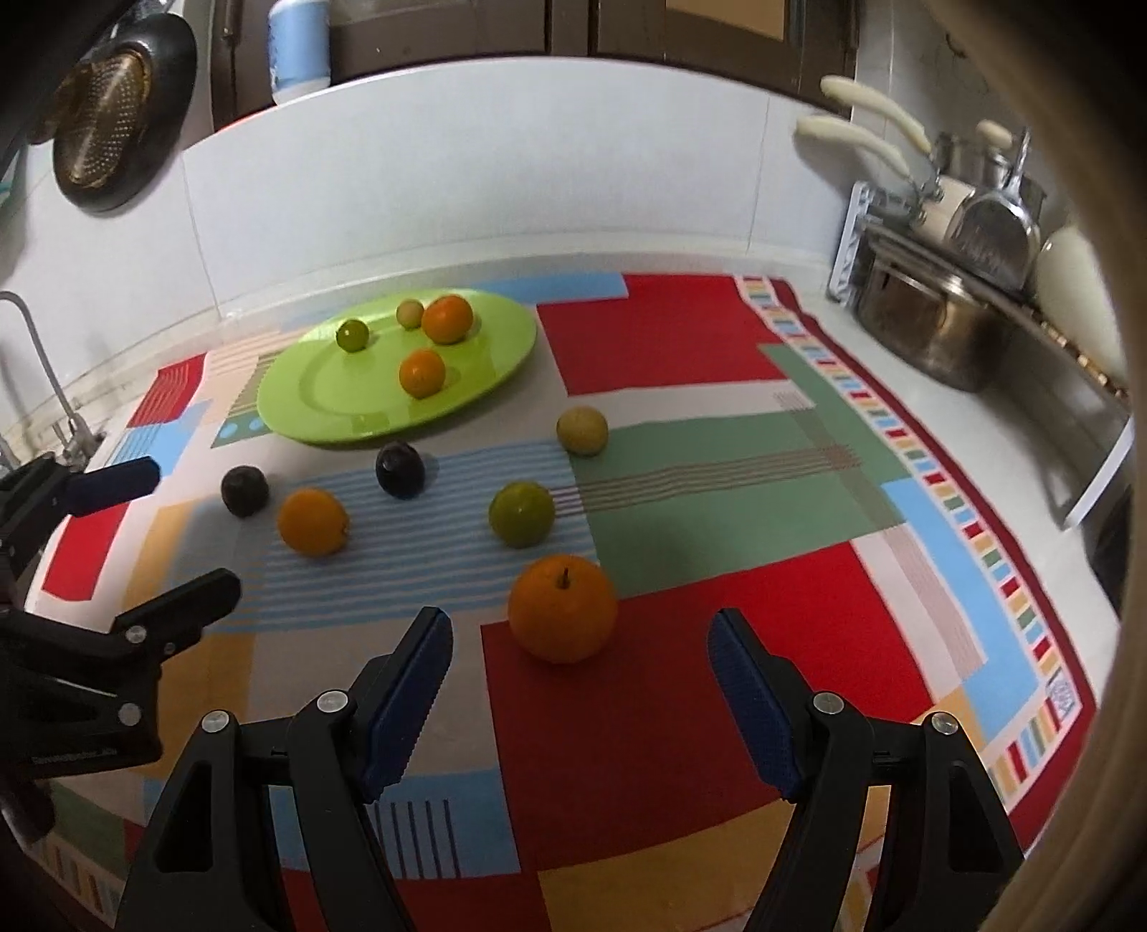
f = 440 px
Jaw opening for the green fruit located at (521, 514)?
3 cm.

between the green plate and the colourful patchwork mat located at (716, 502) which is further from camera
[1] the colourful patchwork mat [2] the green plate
[2] the green plate

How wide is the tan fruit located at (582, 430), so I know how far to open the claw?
3 cm.

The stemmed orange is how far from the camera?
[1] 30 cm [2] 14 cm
[2] 14 cm

